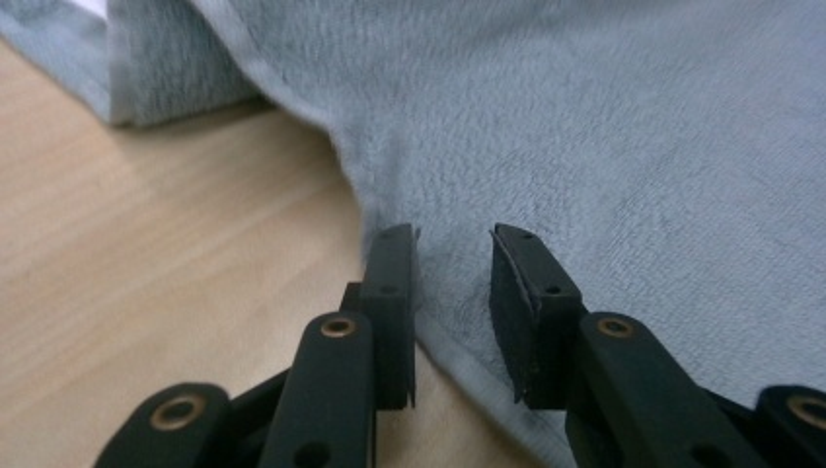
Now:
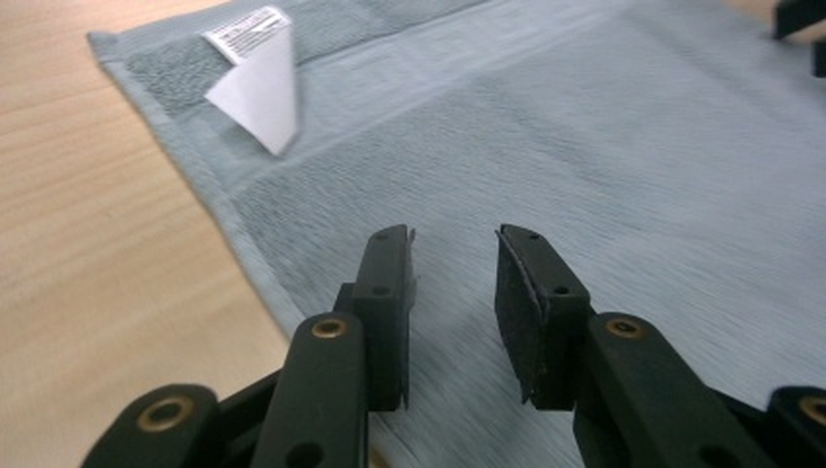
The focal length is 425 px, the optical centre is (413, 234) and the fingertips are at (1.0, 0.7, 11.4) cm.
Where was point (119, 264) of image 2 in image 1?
[113, 232]
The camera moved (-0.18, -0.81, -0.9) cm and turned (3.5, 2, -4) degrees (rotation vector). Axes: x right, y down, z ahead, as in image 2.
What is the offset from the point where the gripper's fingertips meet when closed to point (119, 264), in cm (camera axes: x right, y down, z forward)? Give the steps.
Same point in image 1: (113, 232)
Lens distortion: small
Corrected for the turn = (113, 232) rotated by (-3.5, -2, 4) degrees = (90, 236)
Parallax in x = 90 - 119 = -29 px
Pixels from centre = 90 - 413 = -323 px
Depth = (focal length * move right - pixels from centre * move ahead) / parallax = (425 * (-0.18) - (-323) * (-0.9)) / (-29) = (-76.5 - 290.7) / (-29) = -367.2 / (-29) = 12.7 cm
Right of the camera = (x - centre x) * depth / focal length = (119 - 413) * 12.7 / 425 = -8.8 cm
Down from the camera = (y - centre y) * depth / focal length = (264 - 234) * 12.7 / 425 = 0.9 cm
From the fingertips = (right, down, depth) - fingertips = (-8.8, 0.9, 12.7) - (1.0, 0.7, 11.4) = (-9.8, 0.2, 1.3) cm
Would the fingertips close on that exact spot? no
